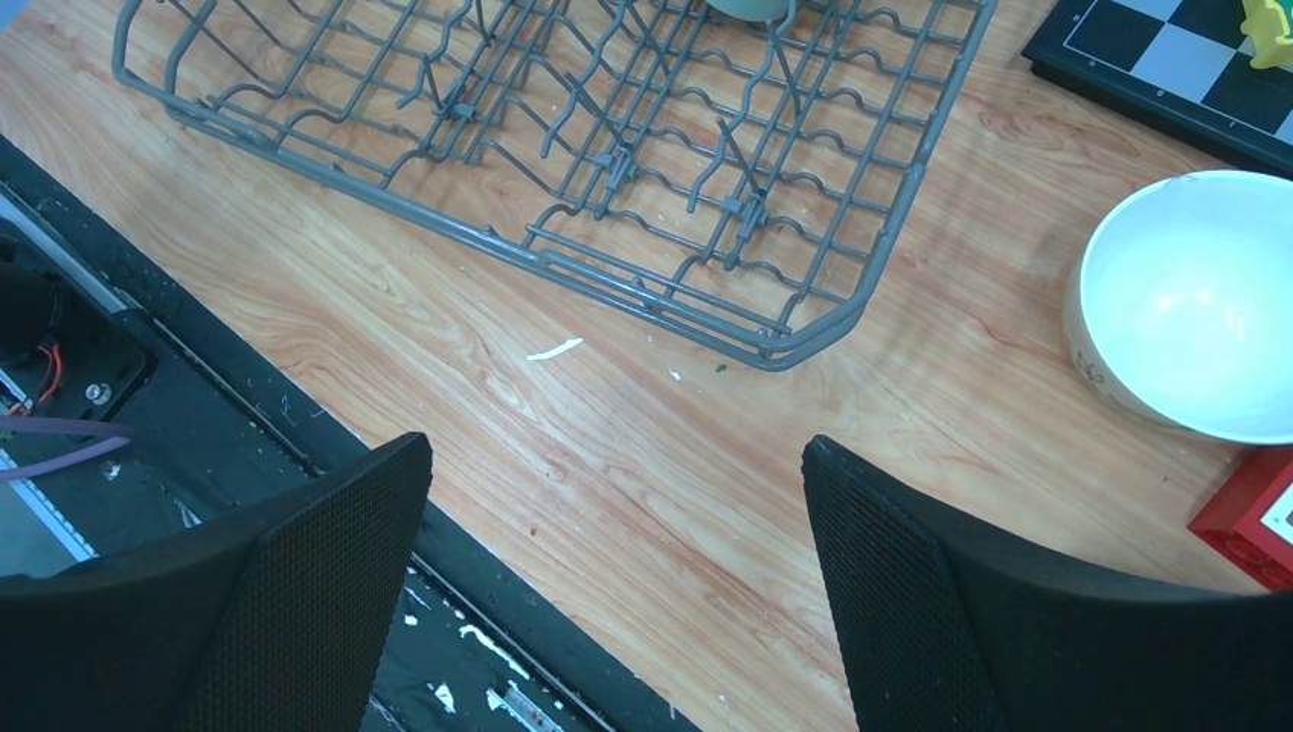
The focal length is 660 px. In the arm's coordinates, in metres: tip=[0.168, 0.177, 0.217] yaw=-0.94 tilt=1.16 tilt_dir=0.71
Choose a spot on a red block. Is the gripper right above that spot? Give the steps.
Red block: at (1241, 522)
Spot straight below the gripper: (696, 508)
Offset right in the picture ≈ 0.233 m
Offset up in the picture ≈ -0.010 m
Picture right, in the arm's axes = (cos(yaw), sin(yaw)) = (cos(-0.94), sin(-0.94)) = (0.590, -0.808)
Picture up, in the arm's axes = (-sin(yaw), cos(yaw)) = (0.808, 0.590)
Move = offset right × picture right + offset up × picture up = 0.233 × (0.590, -0.808) + (-0.010) × (0.808, 0.590) = (0.129, -0.194) m
New position = tip + move = (0.168, 0.177) + (0.129, -0.194) = (0.297, -0.017) m
Length of the move = √(0.129² + (-0.194)²) = 0.233 m
Lined up (within 0.02 m)? 0.233 ≥ 0.02, so no
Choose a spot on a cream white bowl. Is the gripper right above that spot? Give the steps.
Cream white bowl: at (1177, 301)
Spot straight below the gripper: (696, 508)
Offset right in the picture ≈ 0.240 m
Offset up in the picture ≈ 0.097 m
Picture right, in the arm's axes = (cos(yaw), sin(yaw)) = (cos(-0.94), sin(-0.94)) = (0.590, -0.808)
Picture up, in the arm's axes = (-sin(yaw), cos(yaw)) = (0.808, 0.590)
Move = offset right × picture right + offset up × picture up = 0.240 × (0.590, -0.808) + 0.097 × (0.808, 0.590) = (0.220, -0.137) m
New position = tip + move = (0.168, 0.177) + (0.220, -0.137) = (0.388, 0.040) m
Length of the move = √(0.220² + (-0.137)²) = 0.259 m
Lined up (within 0.02 m)? 0.259 ≥ 0.02, so no
